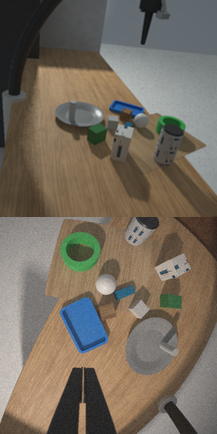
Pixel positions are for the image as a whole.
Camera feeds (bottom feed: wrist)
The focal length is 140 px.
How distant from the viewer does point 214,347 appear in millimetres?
1401

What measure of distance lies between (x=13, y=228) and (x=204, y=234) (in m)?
1.474

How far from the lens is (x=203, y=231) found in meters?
0.446

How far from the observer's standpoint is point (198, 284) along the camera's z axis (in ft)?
1.477

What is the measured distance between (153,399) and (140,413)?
7.9cm

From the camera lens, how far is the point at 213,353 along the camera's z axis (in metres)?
1.413

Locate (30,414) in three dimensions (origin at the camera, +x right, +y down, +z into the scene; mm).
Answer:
(-297, 369, 417)

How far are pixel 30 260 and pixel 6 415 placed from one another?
1.123m

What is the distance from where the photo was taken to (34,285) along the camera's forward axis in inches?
38.50

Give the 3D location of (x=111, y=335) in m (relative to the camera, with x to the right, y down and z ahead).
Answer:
(0.010, 0.030, 0.418)

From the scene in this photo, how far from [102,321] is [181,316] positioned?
0.937ft

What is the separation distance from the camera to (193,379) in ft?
4.609

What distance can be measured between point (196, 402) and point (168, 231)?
6.876ft

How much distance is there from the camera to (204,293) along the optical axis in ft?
1.512

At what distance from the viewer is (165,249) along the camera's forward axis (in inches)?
16.14

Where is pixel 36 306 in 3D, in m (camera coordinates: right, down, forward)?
(-0.574, -0.157, 1.007)

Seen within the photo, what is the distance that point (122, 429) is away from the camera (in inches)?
19.51
